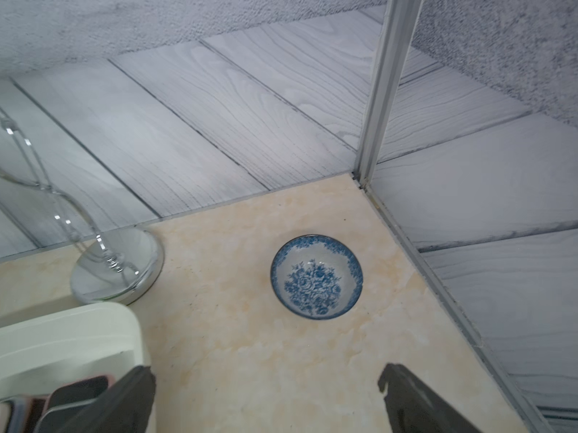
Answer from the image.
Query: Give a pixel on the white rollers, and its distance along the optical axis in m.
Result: Not in this picture
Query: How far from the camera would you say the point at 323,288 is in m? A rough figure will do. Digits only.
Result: 0.33
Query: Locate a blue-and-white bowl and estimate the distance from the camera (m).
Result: 316,276, 0.34 metres
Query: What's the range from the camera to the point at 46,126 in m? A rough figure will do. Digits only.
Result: 0.32
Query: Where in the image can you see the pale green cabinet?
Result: Not visible
